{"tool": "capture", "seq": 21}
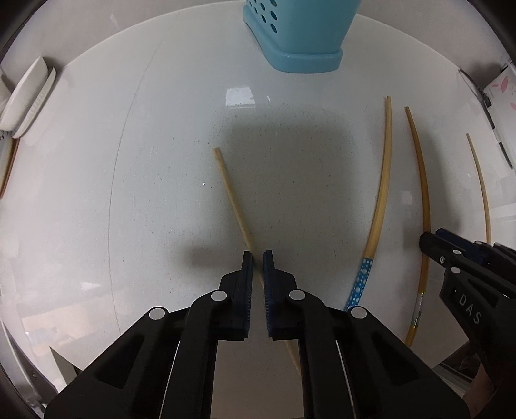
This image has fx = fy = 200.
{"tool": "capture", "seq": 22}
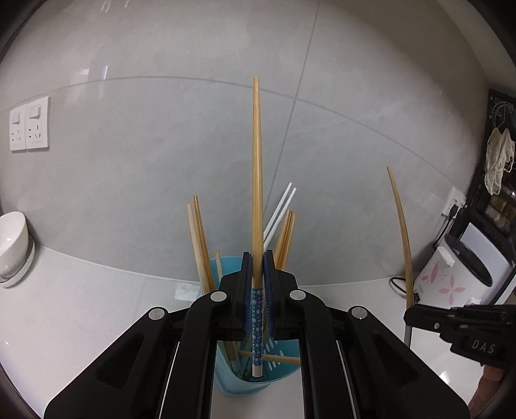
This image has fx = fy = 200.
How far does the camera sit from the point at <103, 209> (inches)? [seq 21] 5.4 in
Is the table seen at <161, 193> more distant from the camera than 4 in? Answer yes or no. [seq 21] yes
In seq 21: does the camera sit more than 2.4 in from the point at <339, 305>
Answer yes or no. yes
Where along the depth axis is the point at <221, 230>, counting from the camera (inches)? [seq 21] 5.3 in
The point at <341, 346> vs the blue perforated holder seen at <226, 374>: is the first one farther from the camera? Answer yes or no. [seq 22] no
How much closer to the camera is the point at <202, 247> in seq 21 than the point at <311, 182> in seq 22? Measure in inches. 6.0 in
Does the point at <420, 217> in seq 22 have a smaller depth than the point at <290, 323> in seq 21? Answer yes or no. no
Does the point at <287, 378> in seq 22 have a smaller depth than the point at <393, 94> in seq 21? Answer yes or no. no
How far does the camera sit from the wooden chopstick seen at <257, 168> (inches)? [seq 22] 5.4 in
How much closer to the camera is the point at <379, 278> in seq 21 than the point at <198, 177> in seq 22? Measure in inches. 5.1 in
